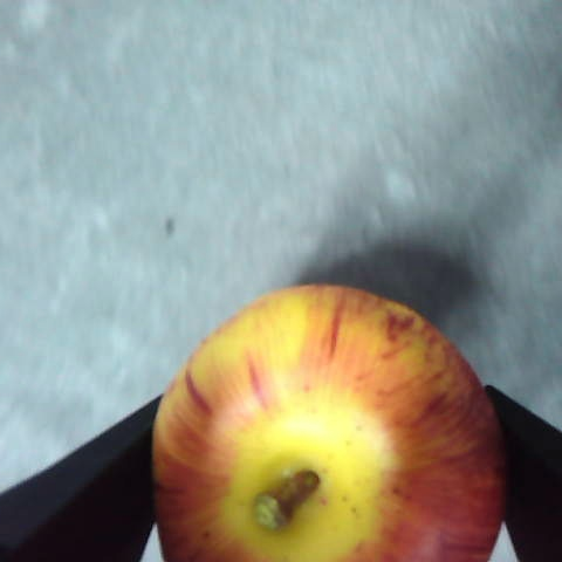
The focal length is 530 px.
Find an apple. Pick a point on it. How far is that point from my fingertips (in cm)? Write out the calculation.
Where the fingertips would meet: at (332, 406), depth ≈ 12.3 cm
Apple: at (324, 434), depth ≈ 8.3 cm
Ahead = object depth - fingertip depth = 8.3 - 12.3 = -4.0 cm
Right of the fingertips ≈ -0.1 cm
Down from the fingertips ≈ -0.5 cm
Distance = √(ahead² + right² + down²) = √((-4.0)² + (-0.1)² + (-0.5)²) = 4.0 cm
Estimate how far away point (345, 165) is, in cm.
15.1
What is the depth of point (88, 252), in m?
0.162
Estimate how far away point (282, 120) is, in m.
0.154
